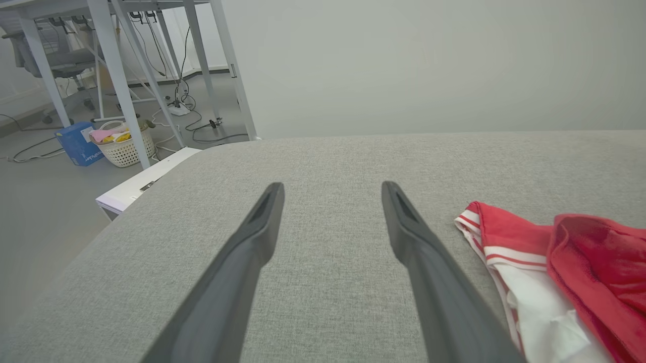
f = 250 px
### The spot at pixel column 132, row 80 and the spot at pixel column 122, row 103: which of them is farther from the lens?
spot at pixel column 132, row 80

### Compare the depth of the spot at pixel column 145, row 14 and the spot at pixel column 229, row 270; which is closer to the camera?
spot at pixel column 229, row 270

### The spot at pixel column 163, row 198 is how far from the camera (centimetres)? Just the number.
35.1

### Please determine how far apart the spot at pixel column 132, row 80 and the spot at pixel column 378, row 59 are. Answer in centimetres. Just the number.
305.9

### Checking: how far is the spot at pixel column 378, row 59 from my camera right now (centimetres)? Just the number.
57.7

### What's the camera depth reading for the spot at pixel column 394, row 138 (centimetres)? Just the number.
42.3

